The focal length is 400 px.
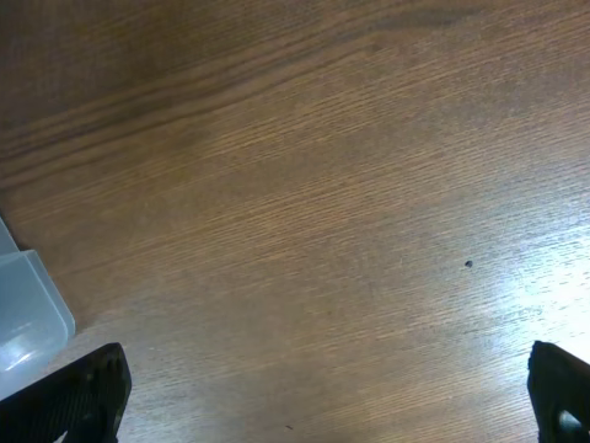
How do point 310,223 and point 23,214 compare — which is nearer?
point 310,223

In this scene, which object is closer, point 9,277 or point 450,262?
point 450,262

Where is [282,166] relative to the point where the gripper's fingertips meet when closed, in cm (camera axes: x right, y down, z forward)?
(-1.4, -7.0, 16.6)

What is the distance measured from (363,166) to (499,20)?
11.8 centimetres

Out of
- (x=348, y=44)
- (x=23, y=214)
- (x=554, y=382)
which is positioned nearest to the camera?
(x=554, y=382)

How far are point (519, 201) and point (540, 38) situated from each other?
0.098 metres

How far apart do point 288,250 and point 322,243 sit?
0.078ft

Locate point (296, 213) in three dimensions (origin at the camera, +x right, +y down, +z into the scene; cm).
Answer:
(0.2, -0.5, 26.5)

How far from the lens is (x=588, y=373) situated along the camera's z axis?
0.240 ft

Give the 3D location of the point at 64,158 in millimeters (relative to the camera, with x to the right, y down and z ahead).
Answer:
(-155, -43, 278)

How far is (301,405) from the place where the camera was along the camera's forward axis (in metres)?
0.292

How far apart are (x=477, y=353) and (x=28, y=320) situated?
32.2 cm

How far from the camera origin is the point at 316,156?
0.256 metres

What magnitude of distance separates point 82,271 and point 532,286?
311 mm

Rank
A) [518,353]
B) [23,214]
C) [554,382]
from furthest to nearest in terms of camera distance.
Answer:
[23,214]
[518,353]
[554,382]

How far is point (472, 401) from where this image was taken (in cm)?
27.4

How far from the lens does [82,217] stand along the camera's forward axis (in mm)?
285

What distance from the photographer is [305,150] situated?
257 mm

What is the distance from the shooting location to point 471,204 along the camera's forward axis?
250 mm

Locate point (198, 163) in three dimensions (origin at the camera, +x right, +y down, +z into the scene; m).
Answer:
(-0.063, -0.039, 0.267)

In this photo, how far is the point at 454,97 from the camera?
239mm

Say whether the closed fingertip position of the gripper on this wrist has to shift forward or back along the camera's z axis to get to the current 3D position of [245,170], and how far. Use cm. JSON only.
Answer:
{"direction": "forward", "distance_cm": 16.9}

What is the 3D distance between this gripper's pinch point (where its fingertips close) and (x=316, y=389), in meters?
0.212

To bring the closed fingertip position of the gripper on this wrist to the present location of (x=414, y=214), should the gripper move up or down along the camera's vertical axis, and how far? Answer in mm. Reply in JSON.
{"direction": "up", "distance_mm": 39}

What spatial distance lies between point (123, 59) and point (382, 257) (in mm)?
211

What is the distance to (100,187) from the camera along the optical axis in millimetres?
279
